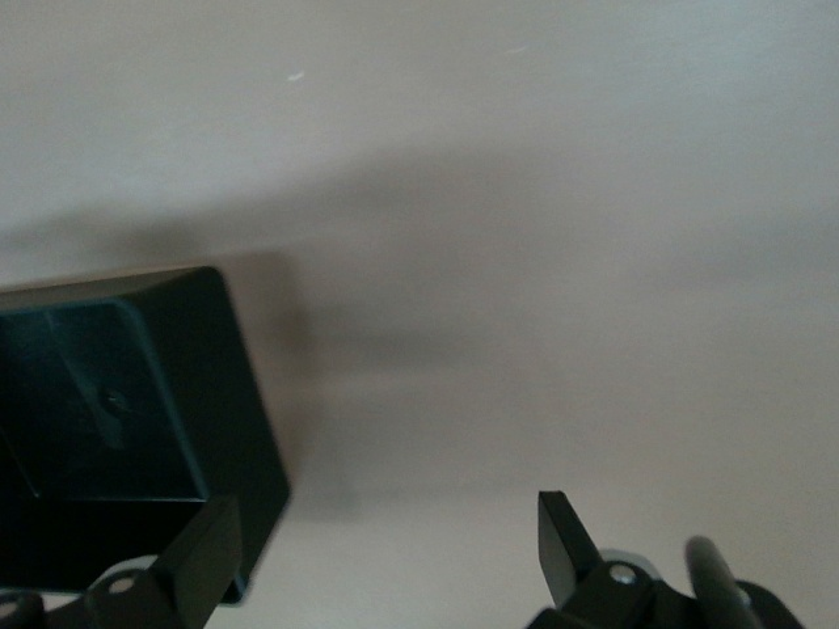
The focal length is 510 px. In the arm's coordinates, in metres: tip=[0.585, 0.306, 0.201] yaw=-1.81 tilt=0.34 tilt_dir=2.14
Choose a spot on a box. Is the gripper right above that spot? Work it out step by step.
Box: at (119, 406)
Where the gripper would land: (475, 301)
Offset right in the image ≈ -0.275 m
Offset up in the image ≈ -0.095 m
Image right, in the arm's axes = (cos(yaw), sin(yaw)) = (cos(-1.81), sin(-1.81)) = (-0.237, -0.972)
Image up, in the arm's axes = (-sin(yaw), cos(yaw)) = (0.972, -0.237)
Move = offset right · image right + offset up · image up = -0.275 · (-0.237, -0.972) + (-0.095) · (0.972, -0.237) = (-0.027, 0.290) m
Target = tip + move = (0.585, 0.306) + (-0.027, 0.290) = (0.558, 0.596) m
Length of the move = √((-0.027)² + 0.290²) = 0.291 m
Lined up (within 0.02 m)? 0.291 ≥ 0.02, so no
